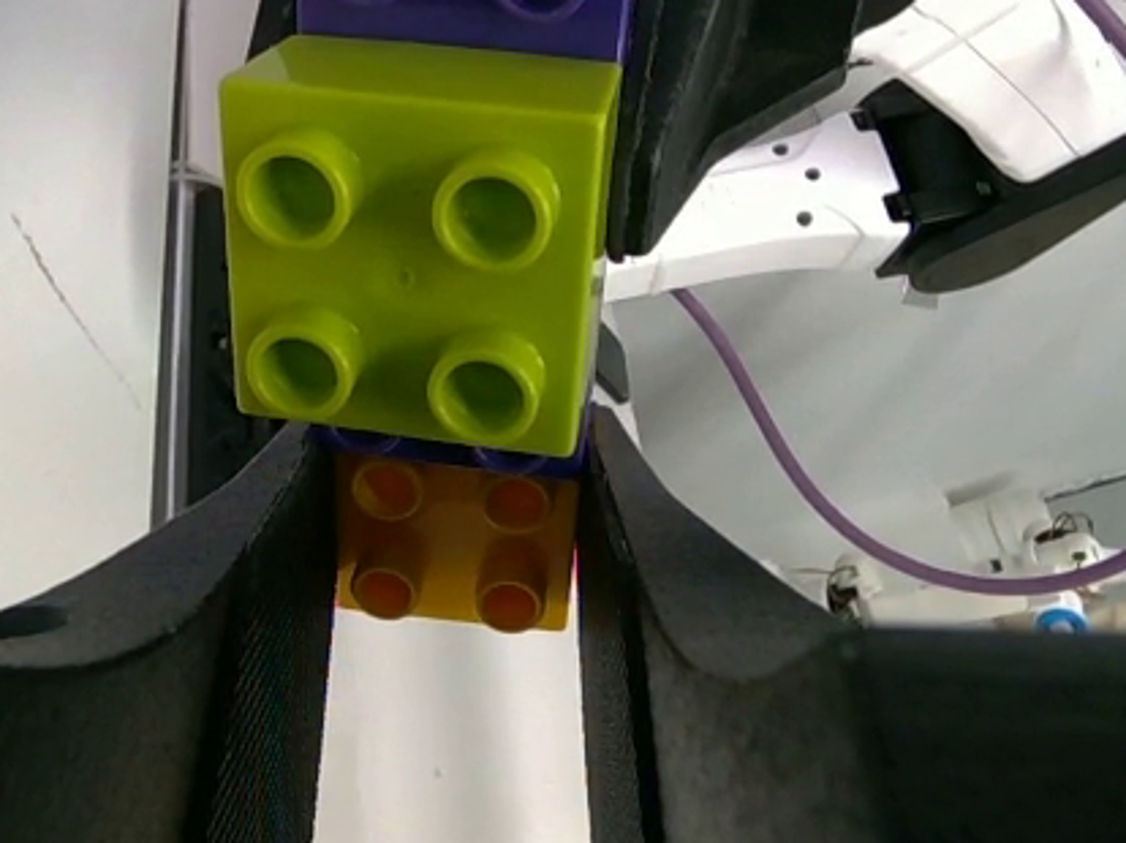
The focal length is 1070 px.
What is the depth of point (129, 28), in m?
0.572
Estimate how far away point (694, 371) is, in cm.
153.7
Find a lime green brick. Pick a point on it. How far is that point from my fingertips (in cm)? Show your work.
Where the fingertips would meet: pixel (462, 421), depth ≈ 14.9 cm
Lime green brick: pixel (414, 186), depth ≈ 8.9 cm
Ahead = object depth − fingertip depth = 8.9 − 14.9 = -6.0 cm
Right of the fingertips ≈ -0.2 cm
Down from the fingertips ≈ -2.7 cm
Straight-line distance = √(ahead² + right² + down²) = √((-6.0)² + (-0.2)² + (-2.7)²) = 6.6 cm
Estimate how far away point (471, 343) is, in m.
0.092
